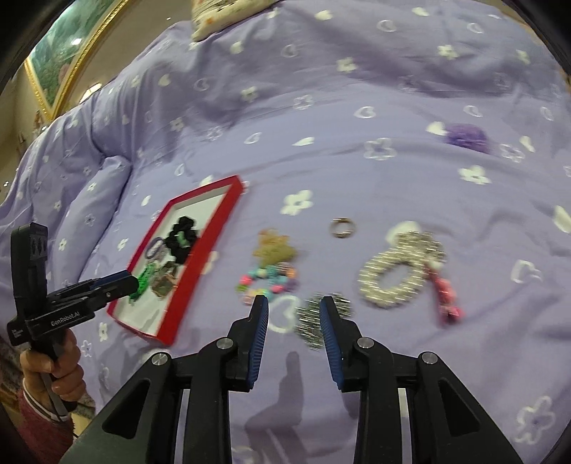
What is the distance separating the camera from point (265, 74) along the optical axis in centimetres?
41.8

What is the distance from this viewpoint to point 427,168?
0.232 m

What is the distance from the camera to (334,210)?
252 mm

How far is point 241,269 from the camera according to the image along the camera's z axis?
0.251 m

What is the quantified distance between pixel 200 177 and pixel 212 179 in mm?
54

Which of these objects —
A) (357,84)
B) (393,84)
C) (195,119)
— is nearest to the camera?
(393,84)

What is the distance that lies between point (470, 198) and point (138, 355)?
0.433 m

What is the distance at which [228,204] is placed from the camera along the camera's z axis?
0.331 m

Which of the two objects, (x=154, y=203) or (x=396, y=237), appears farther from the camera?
(x=154, y=203)

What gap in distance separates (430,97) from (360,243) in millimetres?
385

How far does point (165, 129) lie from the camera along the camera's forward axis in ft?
1.700

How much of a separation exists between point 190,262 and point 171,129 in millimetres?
506

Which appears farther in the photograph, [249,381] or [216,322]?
[216,322]

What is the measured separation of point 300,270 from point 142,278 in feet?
0.967

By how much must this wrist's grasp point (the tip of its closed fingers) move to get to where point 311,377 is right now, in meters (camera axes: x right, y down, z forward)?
(0.015, 0.063, 0.014)

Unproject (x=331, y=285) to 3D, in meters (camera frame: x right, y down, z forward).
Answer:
(0.038, 0.037, 0.198)

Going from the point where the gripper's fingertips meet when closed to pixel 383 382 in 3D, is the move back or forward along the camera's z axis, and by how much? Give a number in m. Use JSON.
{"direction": "back", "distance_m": 0.074}

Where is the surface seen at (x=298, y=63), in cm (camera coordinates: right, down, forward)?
(2.0, -42.9, 38.9)

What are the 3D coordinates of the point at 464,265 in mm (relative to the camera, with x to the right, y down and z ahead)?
(157, 18, 152)

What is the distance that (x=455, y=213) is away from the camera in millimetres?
183

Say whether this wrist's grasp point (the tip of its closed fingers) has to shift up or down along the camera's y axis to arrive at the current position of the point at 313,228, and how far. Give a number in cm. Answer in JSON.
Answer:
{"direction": "up", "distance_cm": 5.5}

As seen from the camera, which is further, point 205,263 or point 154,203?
point 154,203

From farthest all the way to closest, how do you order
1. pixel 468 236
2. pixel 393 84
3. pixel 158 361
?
pixel 393 84 > pixel 468 236 > pixel 158 361

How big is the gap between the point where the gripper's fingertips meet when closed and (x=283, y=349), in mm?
66

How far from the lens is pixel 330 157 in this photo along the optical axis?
0.312m

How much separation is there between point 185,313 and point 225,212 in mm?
162

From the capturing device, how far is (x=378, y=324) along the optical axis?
0.509ft
